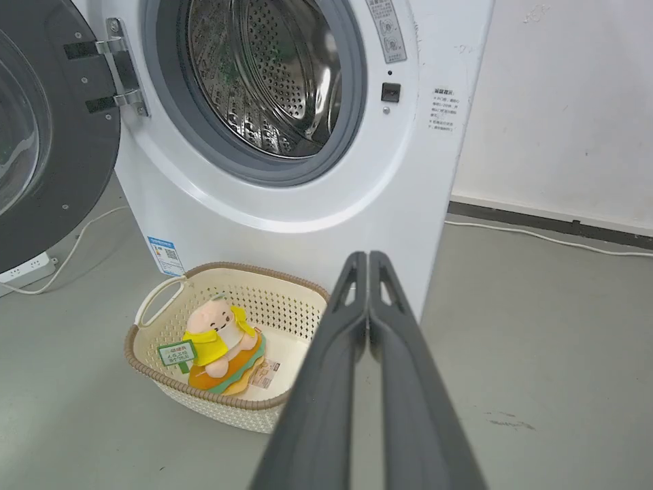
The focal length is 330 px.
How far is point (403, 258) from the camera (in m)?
0.530
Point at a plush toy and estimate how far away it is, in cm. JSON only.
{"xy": [226, 341], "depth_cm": 54.1}
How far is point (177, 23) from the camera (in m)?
0.482
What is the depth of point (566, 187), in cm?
90.7
